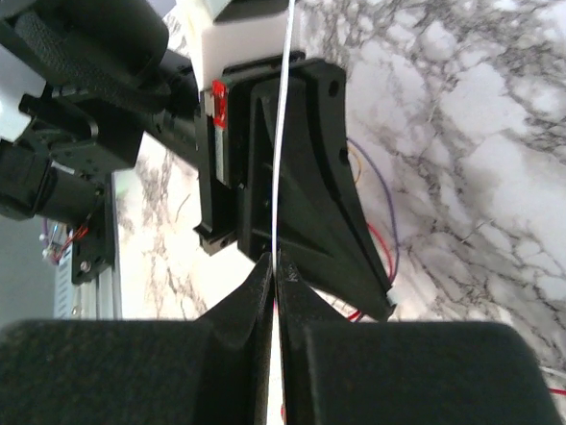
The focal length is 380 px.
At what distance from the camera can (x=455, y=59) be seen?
0.27 metres

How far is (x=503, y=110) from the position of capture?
0.778 feet

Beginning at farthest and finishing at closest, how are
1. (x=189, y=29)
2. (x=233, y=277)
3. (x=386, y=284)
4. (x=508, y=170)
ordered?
1. (x=233, y=277)
2. (x=508, y=170)
3. (x=386, y=284)
4. (x=189, y=29)

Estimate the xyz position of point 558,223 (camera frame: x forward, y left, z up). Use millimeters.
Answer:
(199, -147, -6)

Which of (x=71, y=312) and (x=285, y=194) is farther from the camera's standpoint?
(x=71, y=312)

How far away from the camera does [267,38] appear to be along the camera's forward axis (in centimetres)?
16.2

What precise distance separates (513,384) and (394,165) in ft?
0.81

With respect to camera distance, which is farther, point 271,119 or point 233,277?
point 233,277

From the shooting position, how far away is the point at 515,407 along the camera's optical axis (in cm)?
2.9

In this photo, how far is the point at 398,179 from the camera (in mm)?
261

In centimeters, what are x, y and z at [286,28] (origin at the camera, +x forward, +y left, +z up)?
(16.6, -0.2, 8.1)

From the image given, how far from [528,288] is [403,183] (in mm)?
98

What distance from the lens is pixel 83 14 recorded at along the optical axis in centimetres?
16.1

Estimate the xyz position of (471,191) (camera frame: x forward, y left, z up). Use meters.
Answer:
(0.231, -0.116, 0.013)

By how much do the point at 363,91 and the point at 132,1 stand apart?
0.19 meters

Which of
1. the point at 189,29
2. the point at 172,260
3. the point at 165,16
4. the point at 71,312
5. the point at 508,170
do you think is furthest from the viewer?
the point at 165,16

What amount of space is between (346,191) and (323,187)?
14 mm

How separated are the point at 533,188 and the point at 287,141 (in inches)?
5.93

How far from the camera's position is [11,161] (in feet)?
1.25

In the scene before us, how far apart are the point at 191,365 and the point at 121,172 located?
19.33 inches

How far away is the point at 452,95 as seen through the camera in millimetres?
260

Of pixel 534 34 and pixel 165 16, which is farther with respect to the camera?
pixel 165 16

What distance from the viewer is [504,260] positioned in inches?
8.17
